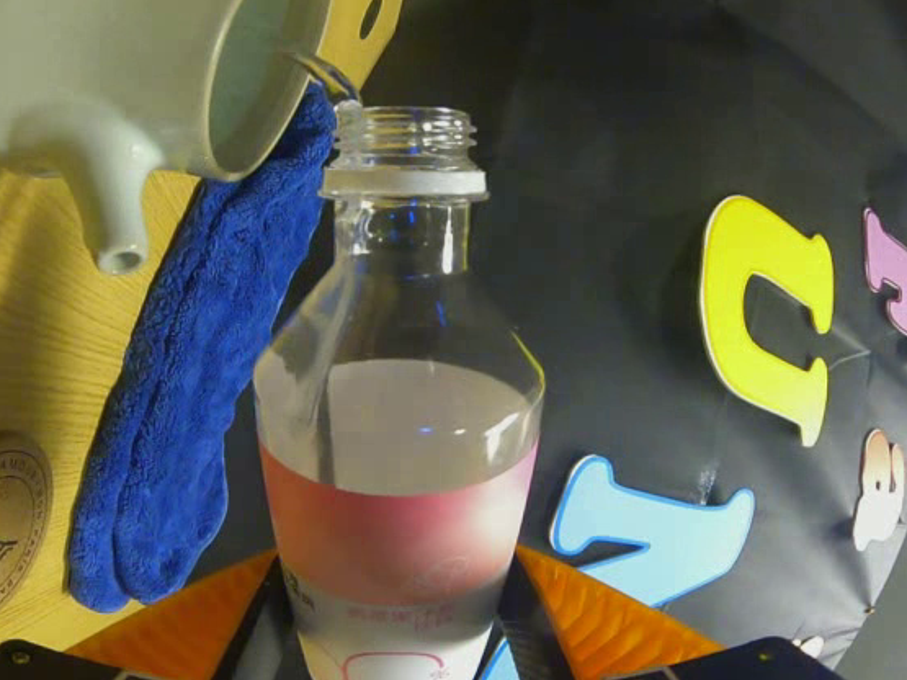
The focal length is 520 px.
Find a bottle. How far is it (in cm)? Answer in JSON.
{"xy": [397, 368], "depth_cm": 8.6}
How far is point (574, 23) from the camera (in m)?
0.636
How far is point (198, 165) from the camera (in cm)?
7.3
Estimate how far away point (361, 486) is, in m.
0.084
